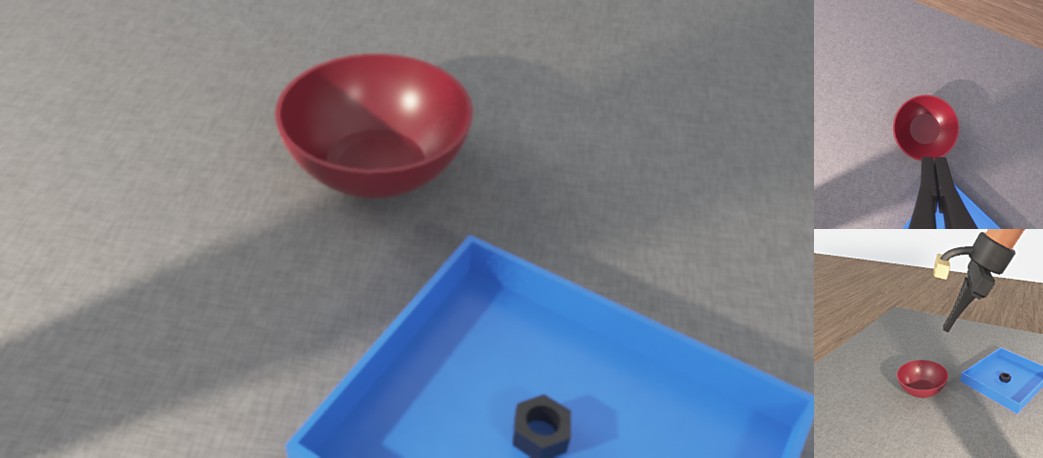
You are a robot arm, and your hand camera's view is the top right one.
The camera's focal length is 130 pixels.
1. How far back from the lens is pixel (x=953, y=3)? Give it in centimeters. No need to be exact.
137
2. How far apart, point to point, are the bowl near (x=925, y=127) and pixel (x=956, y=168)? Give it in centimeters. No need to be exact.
11
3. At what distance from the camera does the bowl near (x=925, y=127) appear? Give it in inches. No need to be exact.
11
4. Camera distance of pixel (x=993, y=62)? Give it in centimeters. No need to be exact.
33
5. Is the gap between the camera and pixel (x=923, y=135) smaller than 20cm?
no
